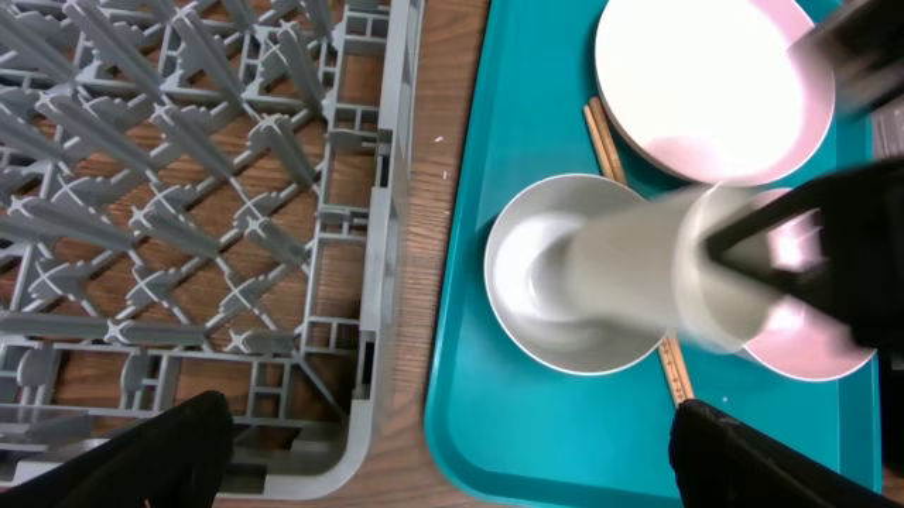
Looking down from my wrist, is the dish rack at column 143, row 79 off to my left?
yes
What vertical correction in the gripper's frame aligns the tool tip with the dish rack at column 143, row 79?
up: 47 millimetres
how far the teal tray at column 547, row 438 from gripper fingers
224 millimetres
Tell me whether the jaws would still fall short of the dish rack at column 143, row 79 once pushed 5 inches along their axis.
yes
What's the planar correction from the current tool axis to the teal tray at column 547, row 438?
right: 61 millimetres, down: 163 millimetres
